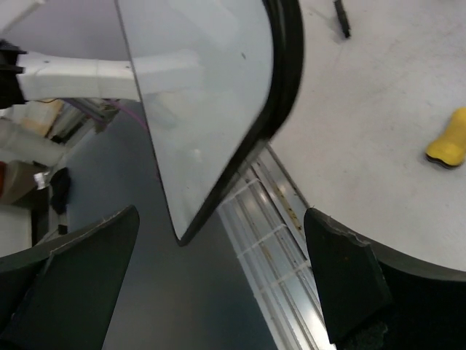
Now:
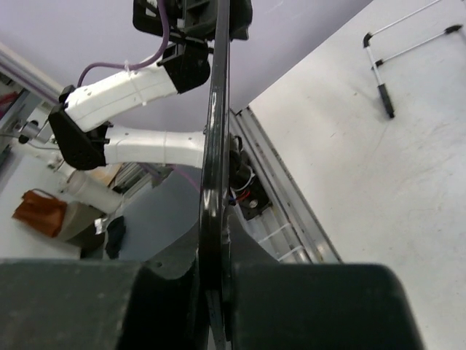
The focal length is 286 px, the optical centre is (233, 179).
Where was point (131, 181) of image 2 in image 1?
[72, 129]
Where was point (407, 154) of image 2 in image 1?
[362, 76]
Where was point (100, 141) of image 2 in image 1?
[11, 70]
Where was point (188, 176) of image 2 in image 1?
[135, 115]
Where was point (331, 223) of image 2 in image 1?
[287, 153]
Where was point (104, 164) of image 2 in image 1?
[23, 101]
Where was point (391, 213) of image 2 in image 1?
[346, 137]
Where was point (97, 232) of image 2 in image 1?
[40, 187]
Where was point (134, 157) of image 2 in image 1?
[61, 92]
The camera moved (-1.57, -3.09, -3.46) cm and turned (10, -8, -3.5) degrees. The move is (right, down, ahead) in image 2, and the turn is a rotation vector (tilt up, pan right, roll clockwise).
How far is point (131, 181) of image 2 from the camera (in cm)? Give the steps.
Same point in image 1: (72, 129)
Lens distortion: small
Corrected for the turn = (72, 129) rotated by (-10, 8, 3.5) degrees = (125, 173)
Disparity in y = 173 - 181 = -8 px, too small to triangulate
Depth by eye ≈ 106.2 cm
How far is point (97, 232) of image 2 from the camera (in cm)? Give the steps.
Same point in image 1: (40, 187)
Lens distortion: small
Corrected for the turn = (40, 187) rotated by (-10, 8, 3.5) degrees = (89, 225)
Disparity in x = 89 - 97 = -8 px, too small to triangulate
Depth by eye ≈ 99.8 cm
